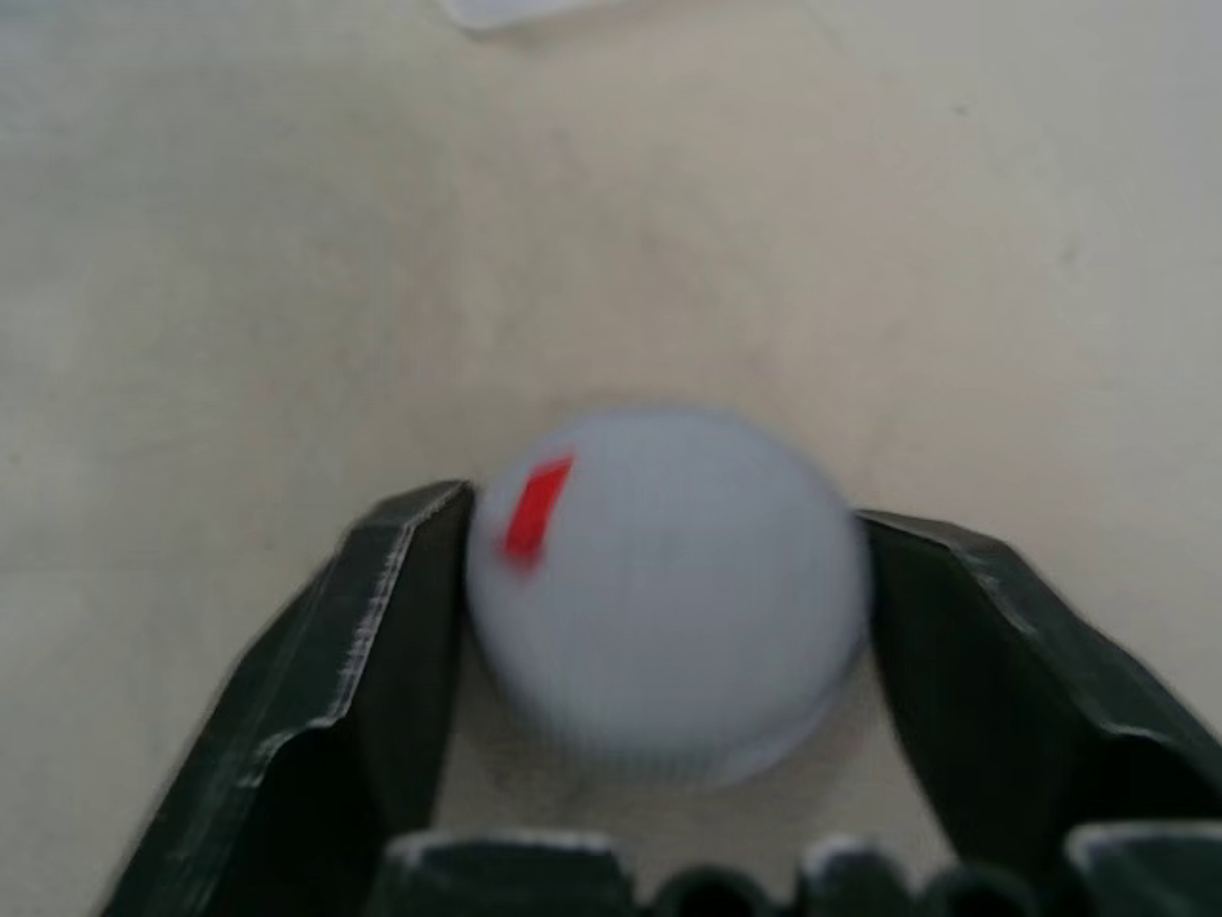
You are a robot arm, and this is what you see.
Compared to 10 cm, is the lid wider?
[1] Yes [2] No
[2]
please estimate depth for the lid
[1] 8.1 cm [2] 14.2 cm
[1]
